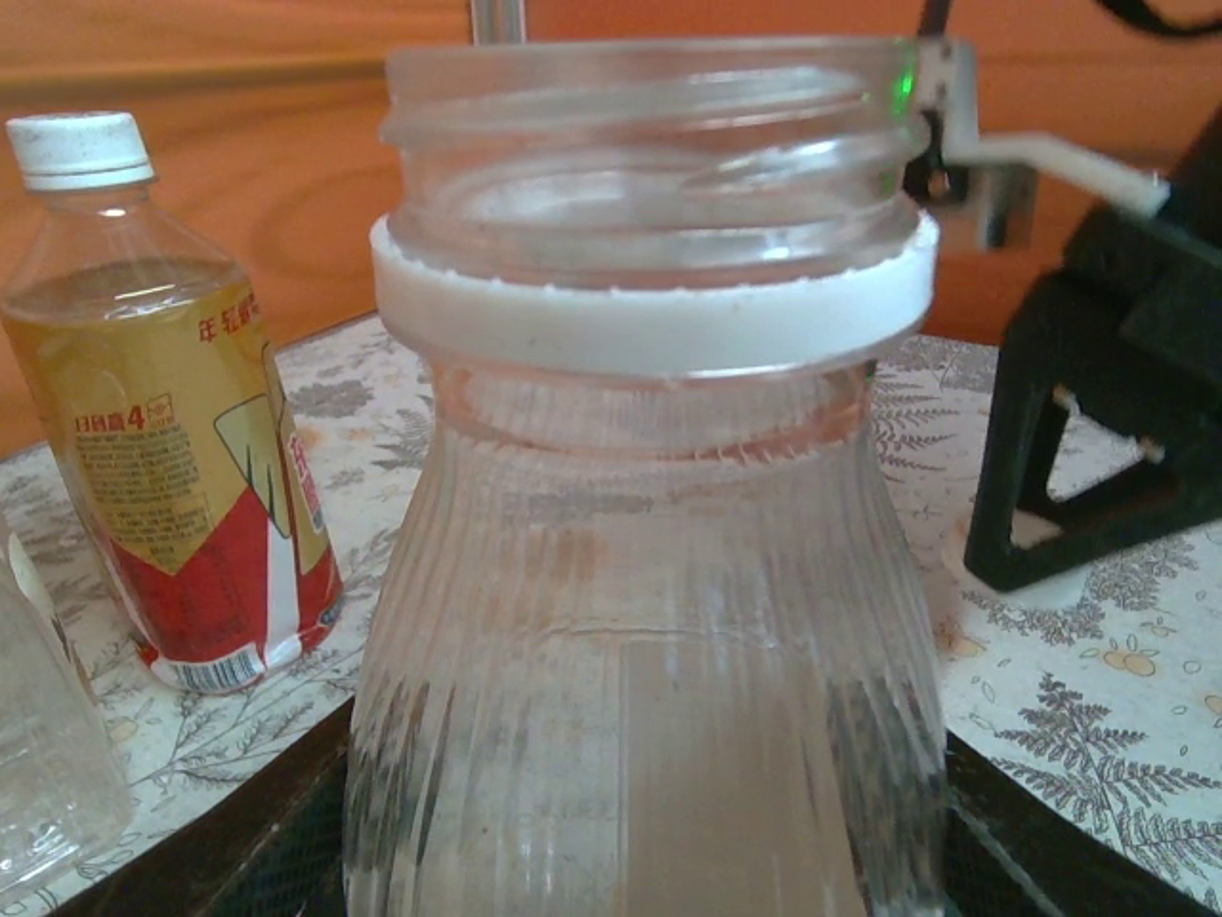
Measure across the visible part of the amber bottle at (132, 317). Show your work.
Actual size ~ 17.8 cm
Edge pixels: (53, 116), (270, 669)
Apparent size = sqrt((270 - 53)**2 + (669 - 116)**2) = 594 px
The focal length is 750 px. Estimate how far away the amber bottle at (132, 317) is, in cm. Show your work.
Distance = focal length * actual size / apparent size = 750 * 17.8 / 594 = 22.5 cm
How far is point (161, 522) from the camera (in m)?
0.22
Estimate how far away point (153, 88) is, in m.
0.47
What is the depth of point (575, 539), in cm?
6.7
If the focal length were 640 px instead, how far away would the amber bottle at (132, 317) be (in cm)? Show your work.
Distance = focal length * actual size / apparent size = 640 * 17.8 / 594 = 19.2 cm
